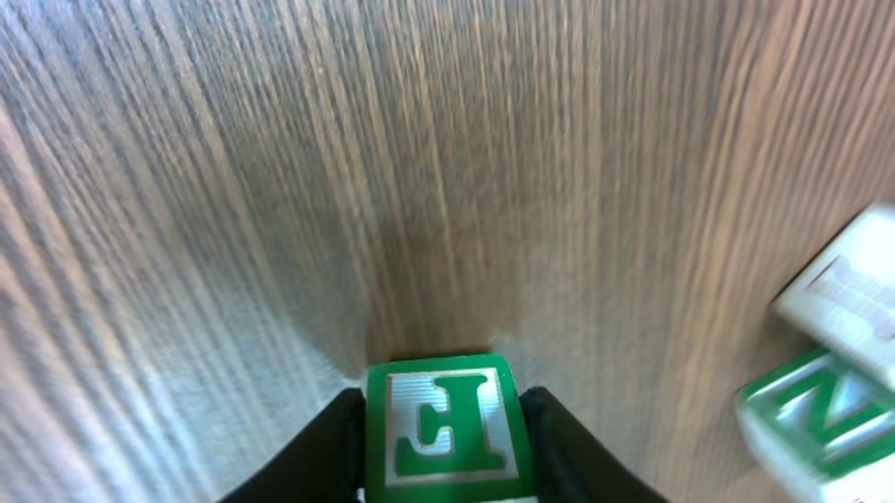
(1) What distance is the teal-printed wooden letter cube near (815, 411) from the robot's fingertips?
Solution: 95 mm
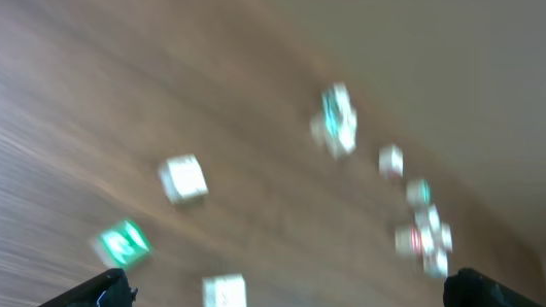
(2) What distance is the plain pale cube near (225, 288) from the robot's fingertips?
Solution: 237 mm
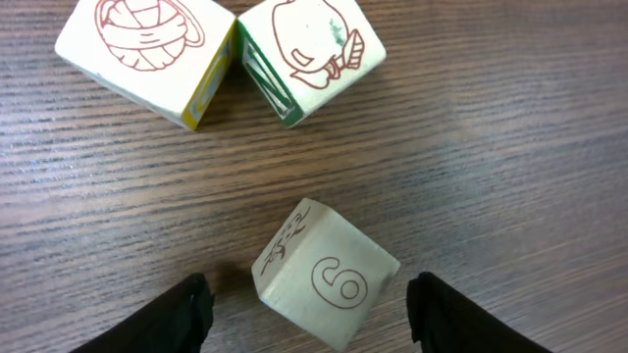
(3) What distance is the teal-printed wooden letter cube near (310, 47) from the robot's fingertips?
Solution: 69 mm
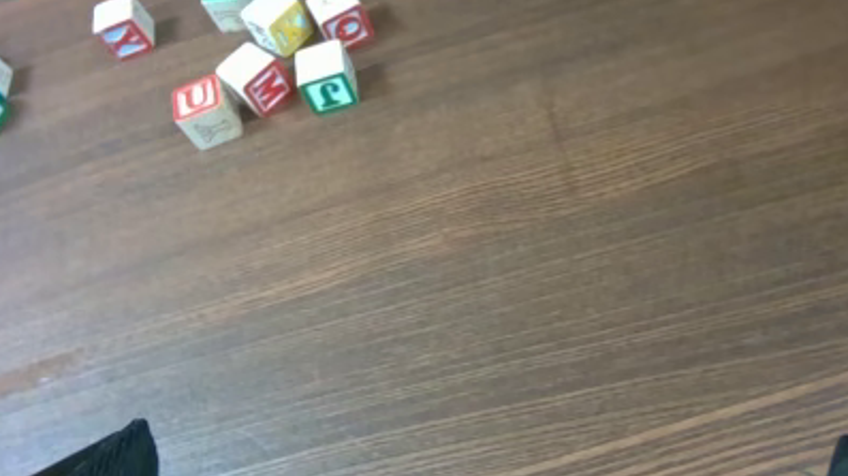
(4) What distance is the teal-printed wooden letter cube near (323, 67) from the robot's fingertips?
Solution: 362 mm
